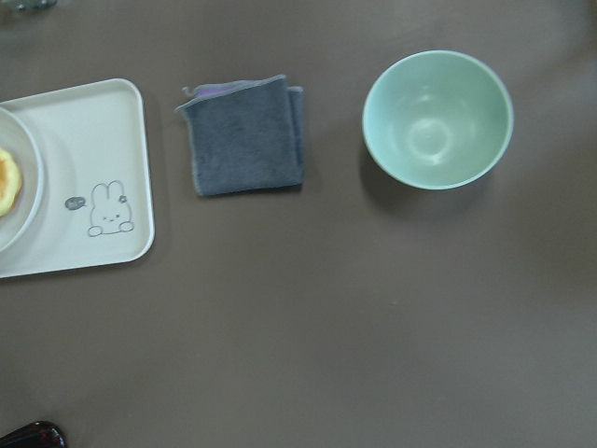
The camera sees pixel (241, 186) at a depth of 481 mm.
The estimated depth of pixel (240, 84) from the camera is 493 mm.
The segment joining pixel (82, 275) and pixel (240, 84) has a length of 293 mm.
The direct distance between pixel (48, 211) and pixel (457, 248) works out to 479 mm.
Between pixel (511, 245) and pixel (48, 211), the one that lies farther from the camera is pixel (48, 211).
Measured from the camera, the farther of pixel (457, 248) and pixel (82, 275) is pixel (82, 275).
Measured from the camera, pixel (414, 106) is 452 mm away.
